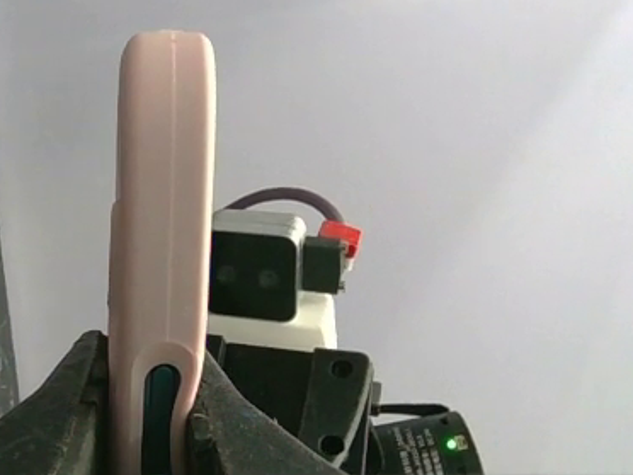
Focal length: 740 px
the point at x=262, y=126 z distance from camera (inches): 32.0
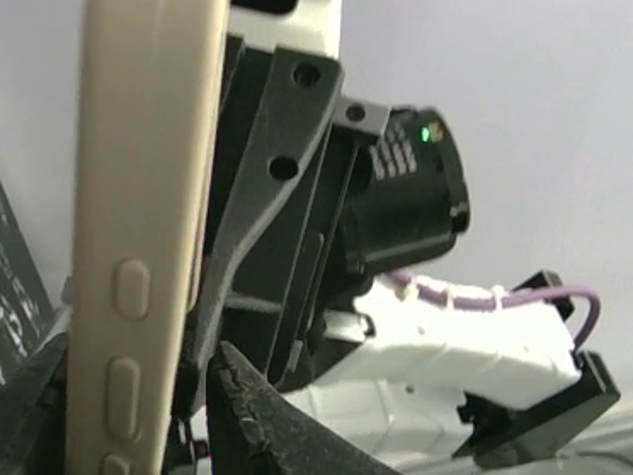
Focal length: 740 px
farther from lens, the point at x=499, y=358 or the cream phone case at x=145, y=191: point at x=499, y=358
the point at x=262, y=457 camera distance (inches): 3.4
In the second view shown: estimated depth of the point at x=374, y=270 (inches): 13.1
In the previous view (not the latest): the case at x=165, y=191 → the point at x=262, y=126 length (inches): 28.5
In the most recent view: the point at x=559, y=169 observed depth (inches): 30.4
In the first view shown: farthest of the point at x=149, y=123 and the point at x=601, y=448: point at x=601, y=448
